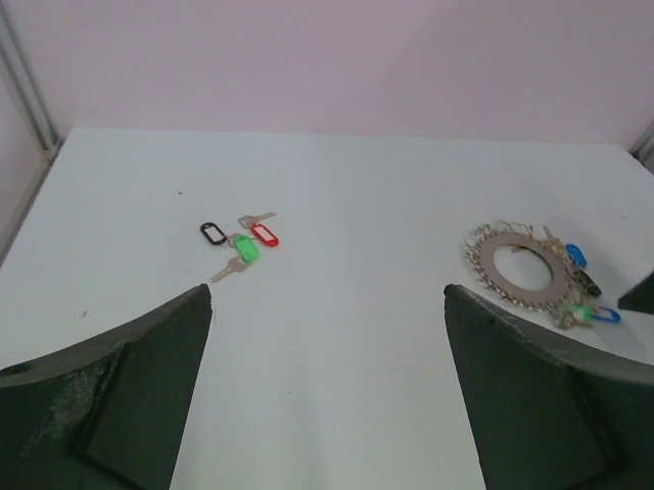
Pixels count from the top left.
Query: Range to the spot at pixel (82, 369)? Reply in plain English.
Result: It's roughly 0.075 m from the lens.
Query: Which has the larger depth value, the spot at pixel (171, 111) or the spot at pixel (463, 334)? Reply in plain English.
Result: The spot at pixel (171, 111) is deeper.
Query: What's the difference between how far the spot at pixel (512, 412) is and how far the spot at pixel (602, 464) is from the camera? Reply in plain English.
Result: Something like 0.028 m.
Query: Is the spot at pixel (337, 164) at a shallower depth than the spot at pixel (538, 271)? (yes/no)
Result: no
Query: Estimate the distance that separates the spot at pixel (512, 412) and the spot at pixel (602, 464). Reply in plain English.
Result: ~0.029 m
